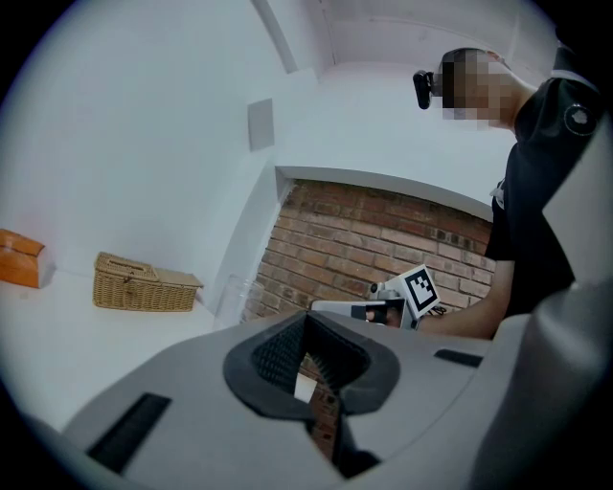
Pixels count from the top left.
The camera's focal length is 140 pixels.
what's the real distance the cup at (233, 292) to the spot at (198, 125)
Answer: approx. 57cm
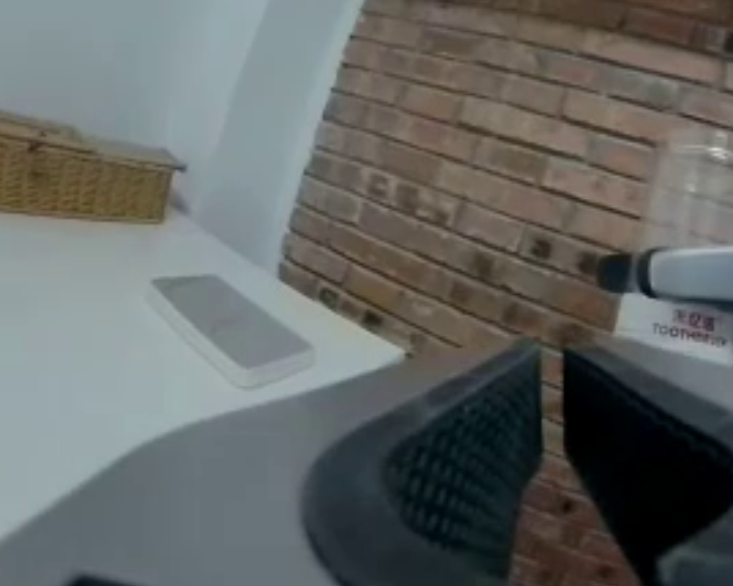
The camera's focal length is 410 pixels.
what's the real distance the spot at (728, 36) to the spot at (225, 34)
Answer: approx. 85cm
